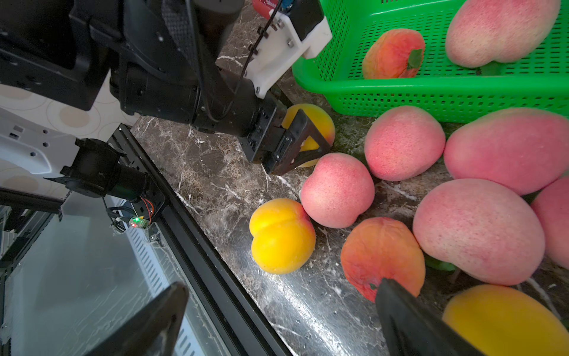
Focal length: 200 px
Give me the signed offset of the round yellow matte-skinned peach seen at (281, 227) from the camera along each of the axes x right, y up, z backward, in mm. (-2, -52, -215)
